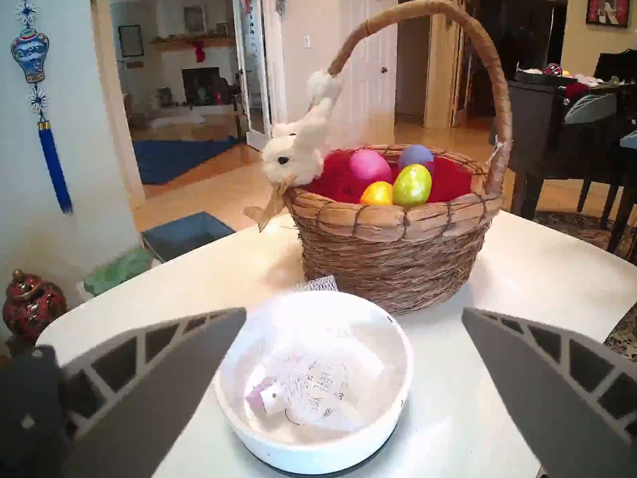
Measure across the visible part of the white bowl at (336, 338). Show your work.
Real size ≈ 13.7 cm
Edges: (271, 465), (359, 297)
Apparent size = √((359 − 271)² + (465 − 297)²) = 190 px
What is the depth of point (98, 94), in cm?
110.6
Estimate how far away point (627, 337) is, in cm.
122.8
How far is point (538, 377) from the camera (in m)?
0.073
